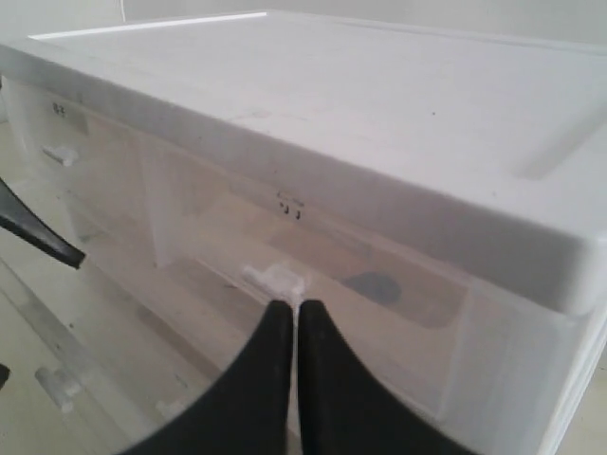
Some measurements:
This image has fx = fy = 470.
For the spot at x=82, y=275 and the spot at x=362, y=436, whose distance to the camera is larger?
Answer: The spot at x=82, y=275.
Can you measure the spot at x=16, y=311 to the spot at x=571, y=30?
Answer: 584 millimetres.
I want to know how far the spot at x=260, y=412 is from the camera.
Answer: 69 millimetres.
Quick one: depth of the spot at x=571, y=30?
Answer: 477 millimetres.
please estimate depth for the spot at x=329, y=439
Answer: 62 millimetres.
